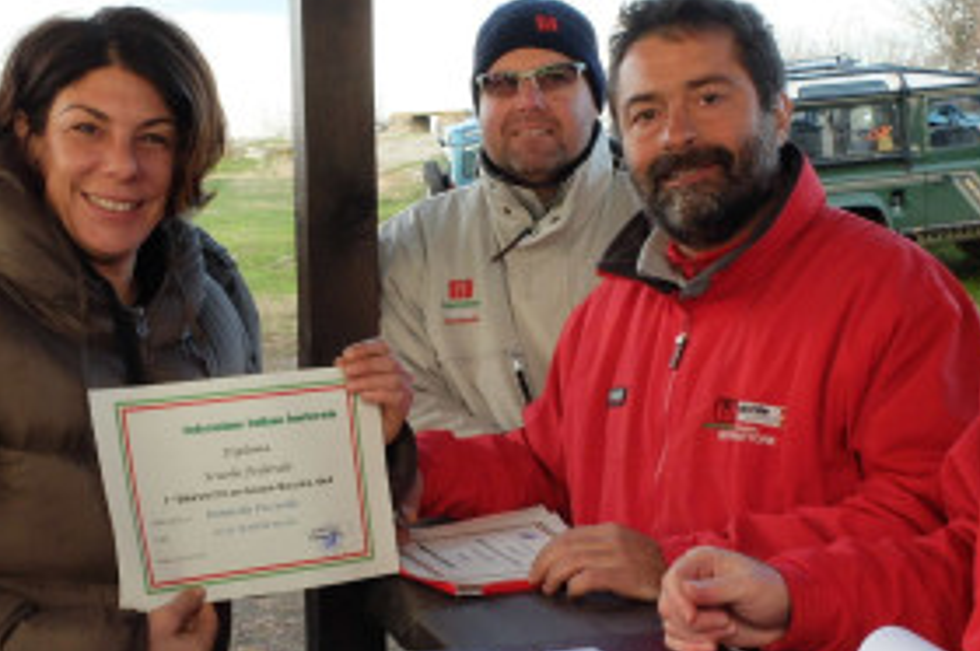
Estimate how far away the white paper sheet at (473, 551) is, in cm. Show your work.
Edges: (399, 562), (566, 532)
Actual size: about 27.7 cm
Size in pixels = sqrt((566 - 399)^2 + (562 - 532)^2) = 170 px
Focal length: about 1490 px
Depth = focal length * actual size / size in pixels = 1490 * 27.7 / 170 = 242.8 cm
